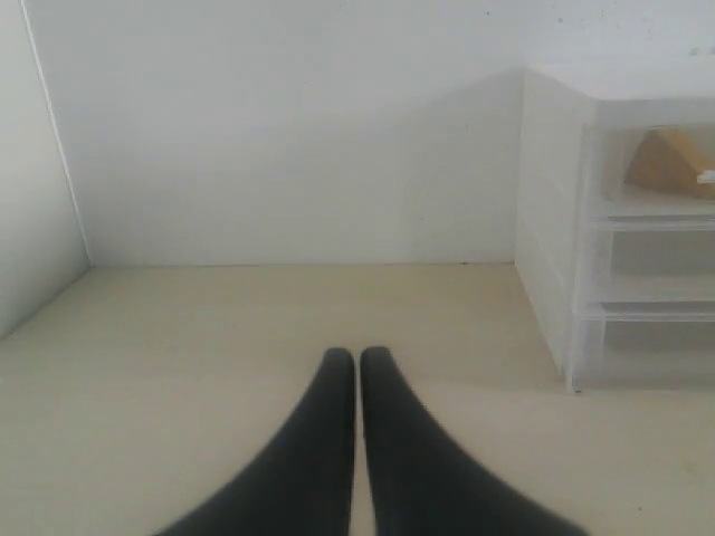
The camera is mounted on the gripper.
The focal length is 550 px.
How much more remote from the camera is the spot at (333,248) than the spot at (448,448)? 57.7 centimeters.
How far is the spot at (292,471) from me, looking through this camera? 7.1 centimeters.
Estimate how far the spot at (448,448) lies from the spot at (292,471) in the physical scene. 2.2 centimeters.
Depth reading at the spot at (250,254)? 67.1 centimeters.
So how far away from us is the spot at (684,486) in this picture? 32.9 centimeters.
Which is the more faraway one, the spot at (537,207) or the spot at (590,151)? The spot at (537,207).
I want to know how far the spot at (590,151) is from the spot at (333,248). 34.4 centimeters.
